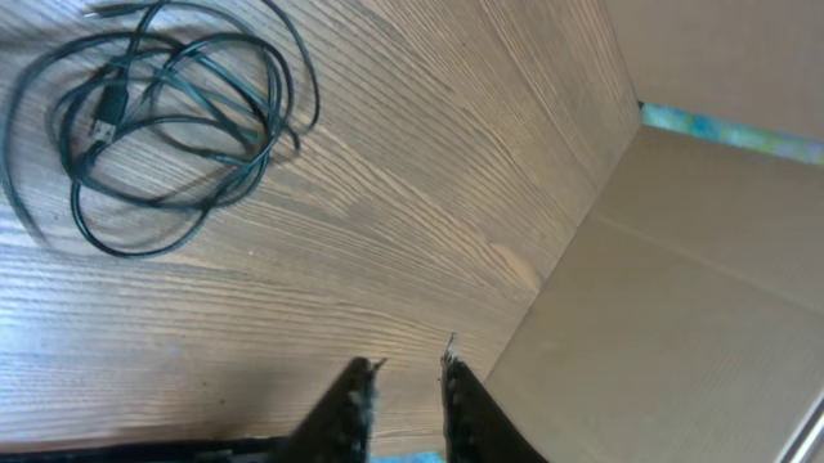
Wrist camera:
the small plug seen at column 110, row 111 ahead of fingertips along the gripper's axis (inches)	9.0
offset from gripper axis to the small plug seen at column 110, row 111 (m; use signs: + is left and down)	[0.213, -0.020]
